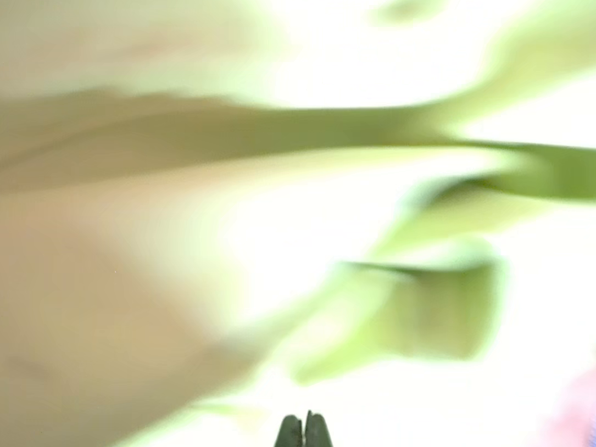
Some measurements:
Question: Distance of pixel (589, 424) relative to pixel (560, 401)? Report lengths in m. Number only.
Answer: 0.103

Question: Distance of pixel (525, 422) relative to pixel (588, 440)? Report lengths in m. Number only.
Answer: 0.177

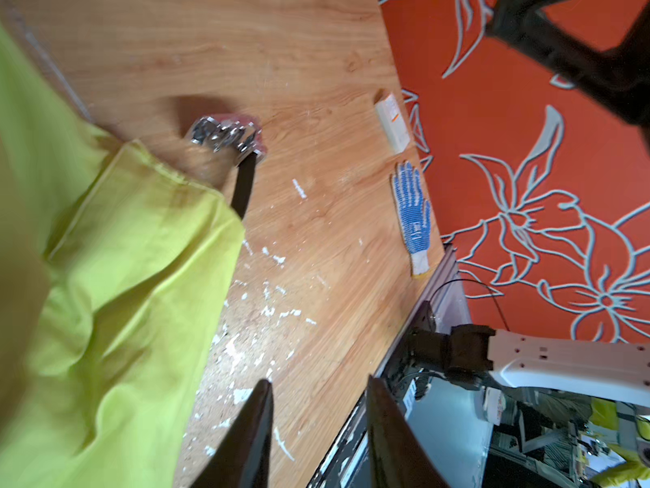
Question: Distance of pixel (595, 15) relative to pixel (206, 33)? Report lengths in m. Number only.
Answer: 0.580

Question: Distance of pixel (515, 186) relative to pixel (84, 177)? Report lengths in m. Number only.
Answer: 0.699

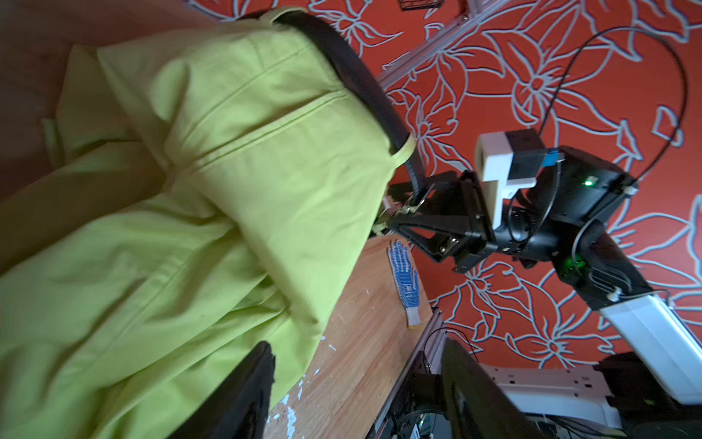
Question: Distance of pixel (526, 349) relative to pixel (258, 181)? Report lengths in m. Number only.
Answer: 0.865

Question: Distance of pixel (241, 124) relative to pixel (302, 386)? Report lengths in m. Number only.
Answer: 0.334

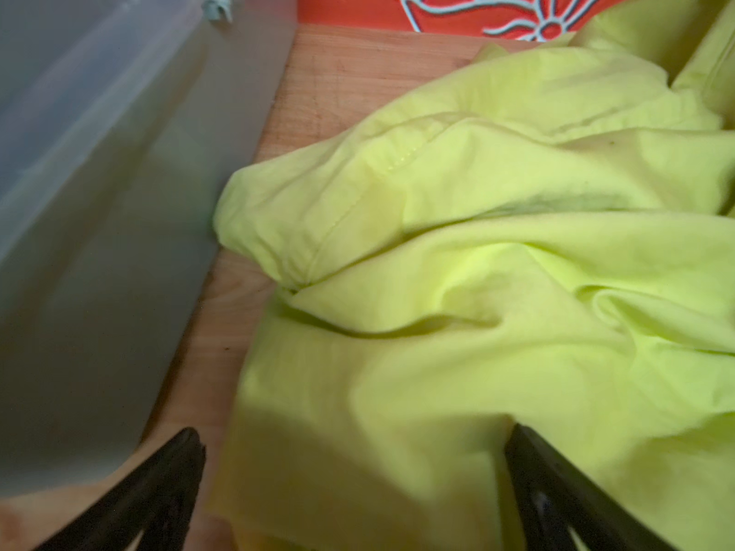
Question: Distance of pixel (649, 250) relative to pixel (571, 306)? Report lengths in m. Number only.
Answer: 0.036

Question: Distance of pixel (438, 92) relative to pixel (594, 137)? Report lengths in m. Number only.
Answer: 0.071

